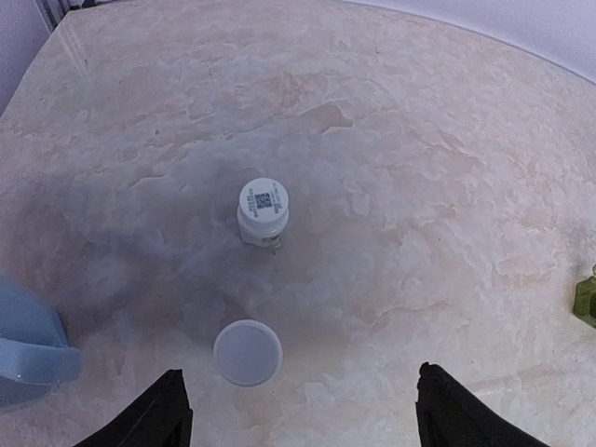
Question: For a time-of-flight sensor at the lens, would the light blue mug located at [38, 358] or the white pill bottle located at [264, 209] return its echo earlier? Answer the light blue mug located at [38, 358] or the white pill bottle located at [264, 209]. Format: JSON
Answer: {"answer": "the light blue mug"}

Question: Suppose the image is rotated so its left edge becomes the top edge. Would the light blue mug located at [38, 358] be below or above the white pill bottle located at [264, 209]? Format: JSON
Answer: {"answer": "above"}

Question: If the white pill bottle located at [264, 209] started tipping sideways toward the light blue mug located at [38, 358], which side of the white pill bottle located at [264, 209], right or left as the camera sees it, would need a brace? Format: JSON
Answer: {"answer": "left"}

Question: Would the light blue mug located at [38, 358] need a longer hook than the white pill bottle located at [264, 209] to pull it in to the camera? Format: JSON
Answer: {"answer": "no"}

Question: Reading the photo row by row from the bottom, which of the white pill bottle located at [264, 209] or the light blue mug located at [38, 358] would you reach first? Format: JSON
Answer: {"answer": "the light blue mug"}

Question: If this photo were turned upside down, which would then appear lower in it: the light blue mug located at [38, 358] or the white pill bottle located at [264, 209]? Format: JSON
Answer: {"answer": "the white pill bottle"}

